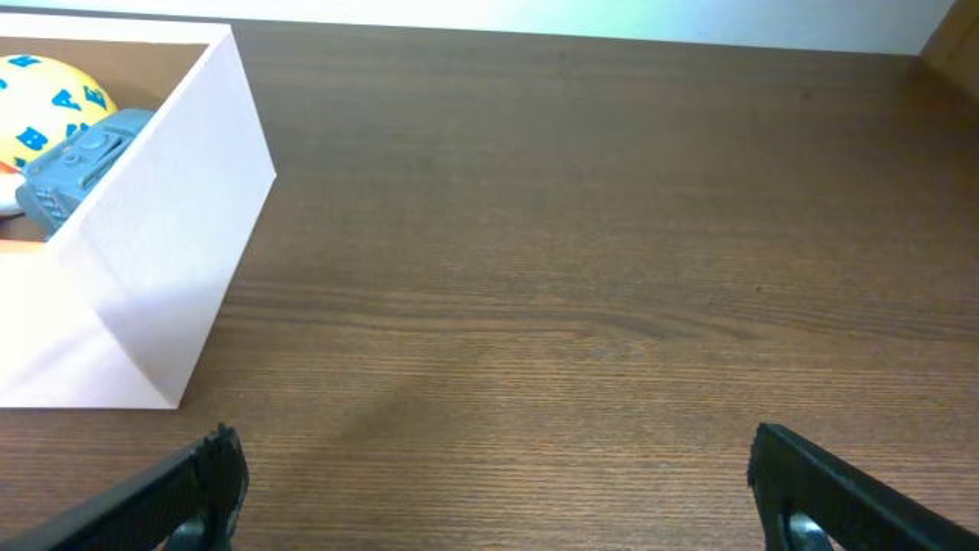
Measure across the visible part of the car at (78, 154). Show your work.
Physical size ≈ 6.8 cm
Opposite edges: (28, 214), (114, 113)
Size in pixels = √((114 − 28)² + (214 − 113)²) = 133 px
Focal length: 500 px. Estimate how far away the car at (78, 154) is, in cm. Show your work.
Depth = focal length × physical size ÷ size in pixels = 500 × 6.8 ÷ 133 = 25.6 cm
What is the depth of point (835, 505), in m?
0.07
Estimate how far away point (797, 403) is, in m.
0.26
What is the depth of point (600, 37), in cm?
57.3
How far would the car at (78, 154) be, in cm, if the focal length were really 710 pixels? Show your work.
Depth = focal length × physical size ÷ size in pixels = 710 × 6.8 ÷ 133 = 36.3 cm
